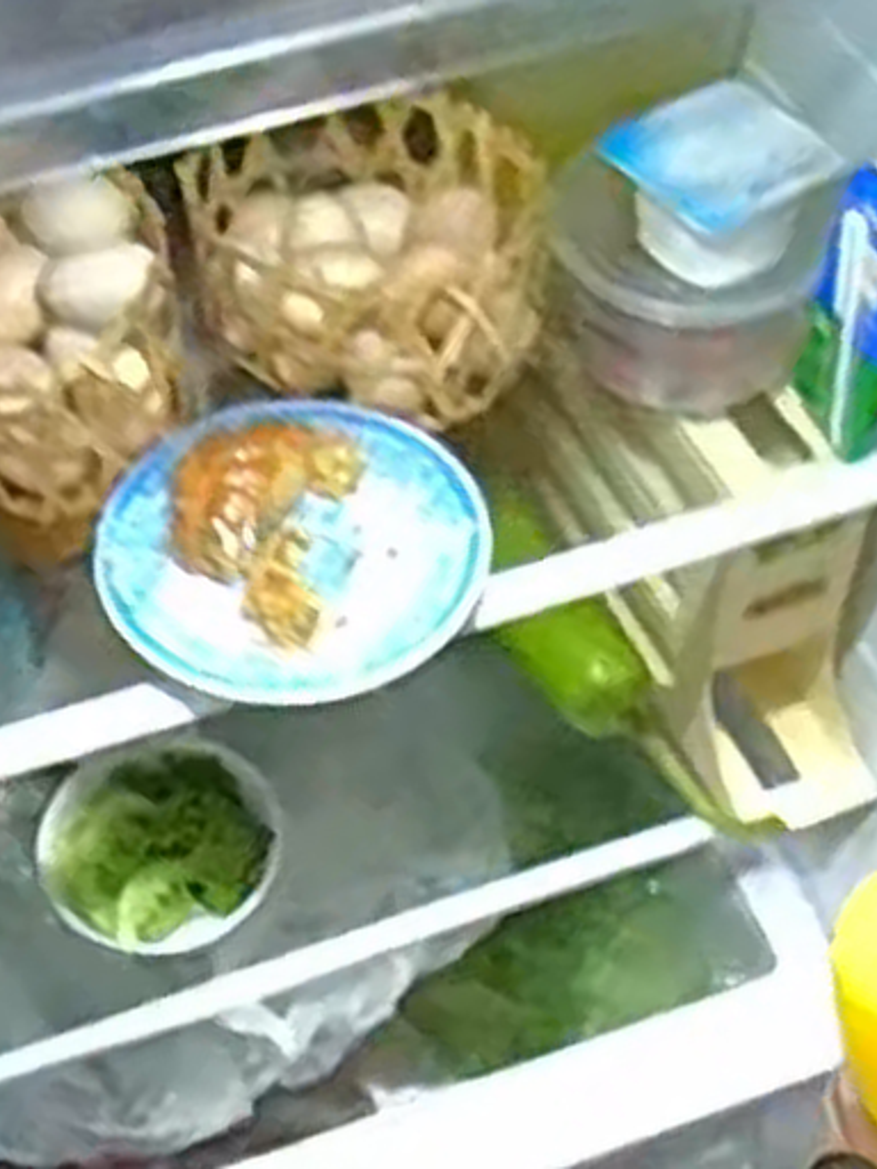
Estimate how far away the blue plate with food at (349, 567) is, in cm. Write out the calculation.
Endpoints: (90, 552), (492, 552)
Actual span ≈ 15.5 cm
Span in the image = 492 - 90 = 402 px
Focal length ≈ 1780 px
Distance from the camera = focal length · actual span / span in the image = 1780 · 15.5 / 402 = 68.6 cm
